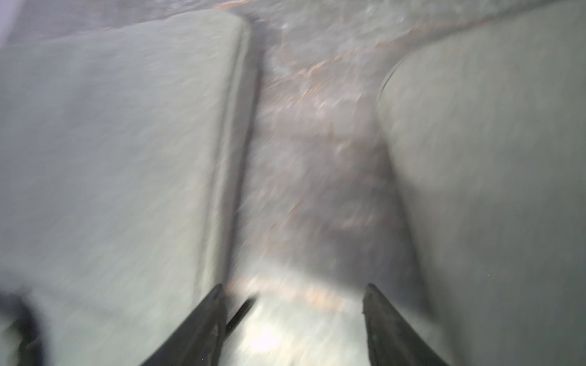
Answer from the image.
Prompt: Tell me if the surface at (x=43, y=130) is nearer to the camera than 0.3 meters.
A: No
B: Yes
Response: B

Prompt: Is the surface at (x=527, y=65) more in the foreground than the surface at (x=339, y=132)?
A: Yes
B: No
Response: A

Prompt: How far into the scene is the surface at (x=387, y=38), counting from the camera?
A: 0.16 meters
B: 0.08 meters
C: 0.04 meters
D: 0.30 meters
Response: A

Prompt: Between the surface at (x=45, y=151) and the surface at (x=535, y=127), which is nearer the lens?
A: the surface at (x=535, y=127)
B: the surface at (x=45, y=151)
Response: A

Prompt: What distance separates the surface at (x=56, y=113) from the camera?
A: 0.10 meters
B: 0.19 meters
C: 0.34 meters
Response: B

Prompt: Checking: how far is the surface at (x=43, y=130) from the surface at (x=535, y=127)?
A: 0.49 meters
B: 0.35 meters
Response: B

